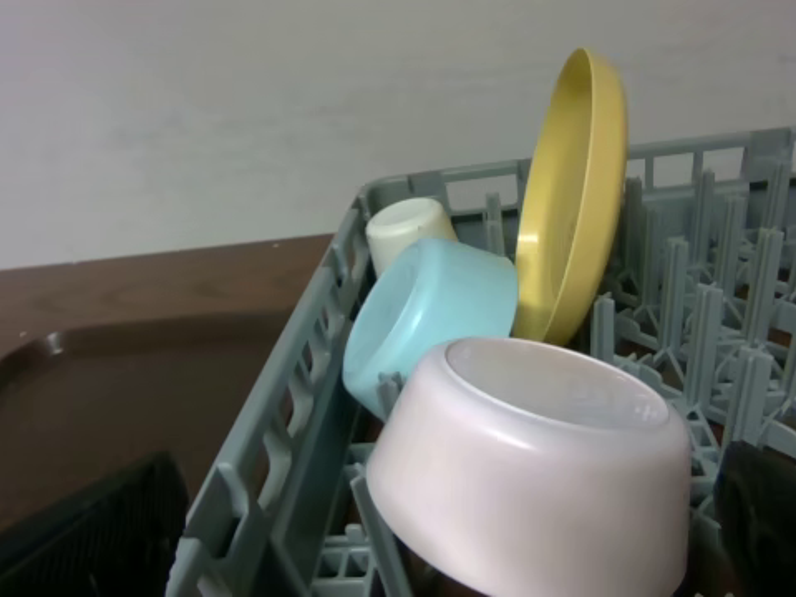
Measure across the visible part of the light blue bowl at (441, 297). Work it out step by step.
Physical span ≈ 10.7 cm
Opposite edges: (343, 368), (505, 259)
Span in pixels = √((505 - 343)² + (368 - 259)²) = 195 px
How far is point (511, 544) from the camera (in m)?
0.151
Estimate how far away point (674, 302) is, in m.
0.341
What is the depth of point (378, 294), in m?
0.315
